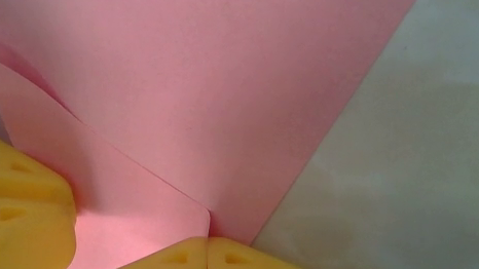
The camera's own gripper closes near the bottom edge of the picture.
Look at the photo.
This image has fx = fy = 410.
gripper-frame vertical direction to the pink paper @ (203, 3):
up
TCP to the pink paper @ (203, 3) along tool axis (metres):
0.01
